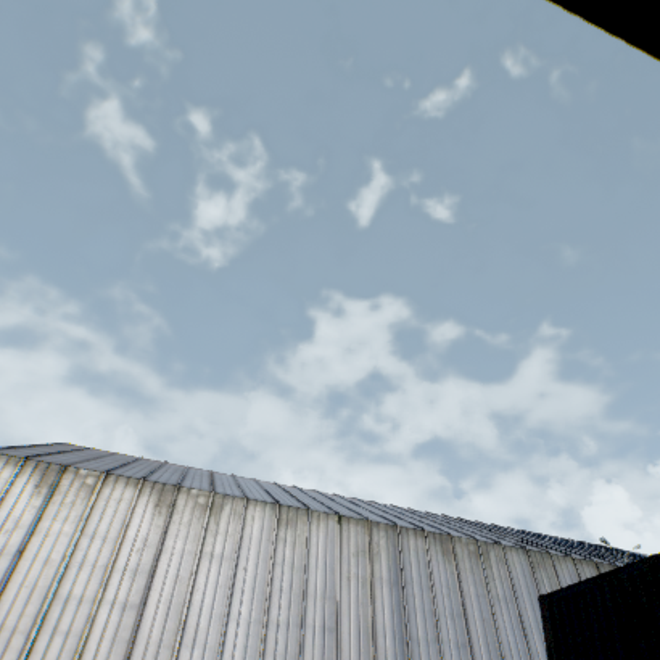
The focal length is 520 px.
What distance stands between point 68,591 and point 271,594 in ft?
22.8

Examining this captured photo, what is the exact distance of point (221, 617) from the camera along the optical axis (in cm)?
1850

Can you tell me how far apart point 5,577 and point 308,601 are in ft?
34.2

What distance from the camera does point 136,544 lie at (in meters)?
19.7

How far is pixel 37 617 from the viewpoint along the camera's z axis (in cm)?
1700

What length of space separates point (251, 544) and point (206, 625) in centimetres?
351

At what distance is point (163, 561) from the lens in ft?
64.0

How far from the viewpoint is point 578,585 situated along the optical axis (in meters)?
11.2

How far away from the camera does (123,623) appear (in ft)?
57.4

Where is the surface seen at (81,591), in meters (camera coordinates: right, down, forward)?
(-8.43, 9.05, 17.94)

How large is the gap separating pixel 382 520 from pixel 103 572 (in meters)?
12.2

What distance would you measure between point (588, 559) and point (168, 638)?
21286 mm

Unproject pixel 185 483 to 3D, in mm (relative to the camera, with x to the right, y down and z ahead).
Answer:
(-6395, 7058, 23529)

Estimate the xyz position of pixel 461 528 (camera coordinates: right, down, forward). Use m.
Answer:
(7.77, 11.78, 28.97)

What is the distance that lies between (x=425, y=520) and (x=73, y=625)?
19.0 meters

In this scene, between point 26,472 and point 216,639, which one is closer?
point 216,639

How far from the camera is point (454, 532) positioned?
26250 mm

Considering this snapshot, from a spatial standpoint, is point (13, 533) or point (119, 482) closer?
point (13, 533)

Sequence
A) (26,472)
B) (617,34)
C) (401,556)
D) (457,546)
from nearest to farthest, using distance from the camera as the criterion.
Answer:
(617,34) < (26,472) < (401,556) < (457,546)

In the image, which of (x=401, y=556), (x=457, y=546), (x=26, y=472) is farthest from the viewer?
(x=457, y=546)

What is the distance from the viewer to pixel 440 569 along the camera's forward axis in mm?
22653

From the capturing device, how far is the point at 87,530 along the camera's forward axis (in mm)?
19641

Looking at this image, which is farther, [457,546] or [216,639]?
[457,546]
